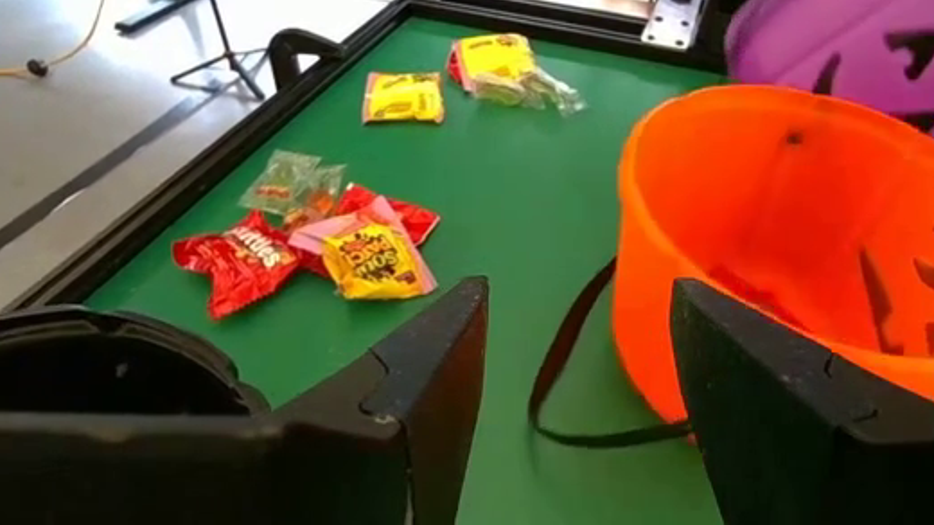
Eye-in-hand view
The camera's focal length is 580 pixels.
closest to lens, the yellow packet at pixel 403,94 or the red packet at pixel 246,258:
the red packet
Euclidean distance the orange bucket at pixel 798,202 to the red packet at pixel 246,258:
35 cm
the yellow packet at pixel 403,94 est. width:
7 cm
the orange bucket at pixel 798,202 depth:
36 cm
